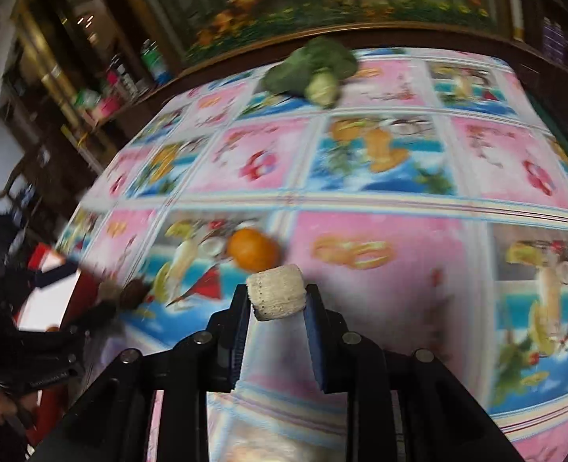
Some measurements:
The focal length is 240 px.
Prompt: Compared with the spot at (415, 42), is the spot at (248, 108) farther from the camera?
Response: No

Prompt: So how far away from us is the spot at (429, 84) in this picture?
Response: 0.249 m

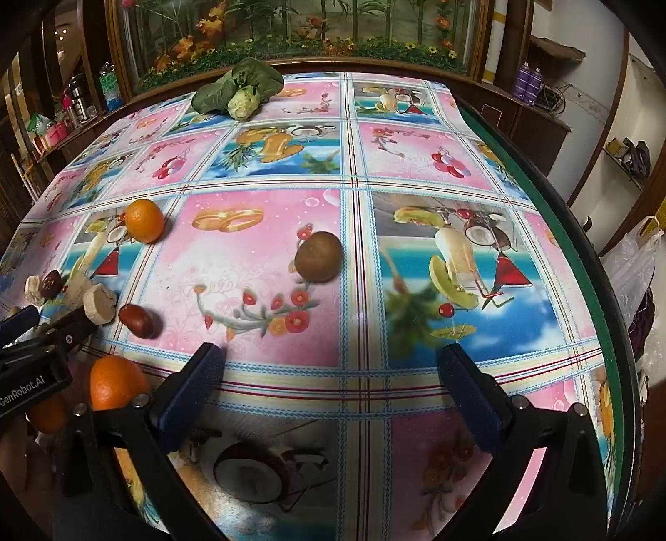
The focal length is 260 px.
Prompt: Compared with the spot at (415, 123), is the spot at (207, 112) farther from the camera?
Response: Yes

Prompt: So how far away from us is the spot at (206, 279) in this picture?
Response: 0.136 m

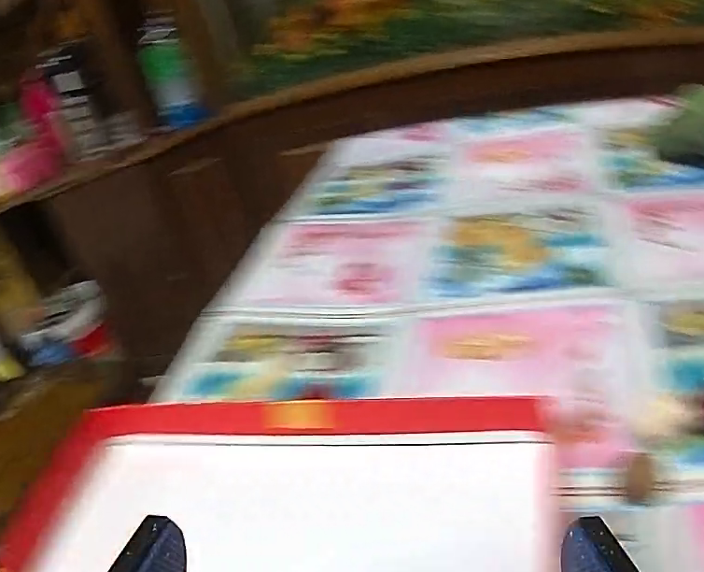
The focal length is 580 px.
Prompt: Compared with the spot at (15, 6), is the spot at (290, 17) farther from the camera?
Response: No

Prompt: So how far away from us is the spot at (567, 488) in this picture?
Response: 0.233 m

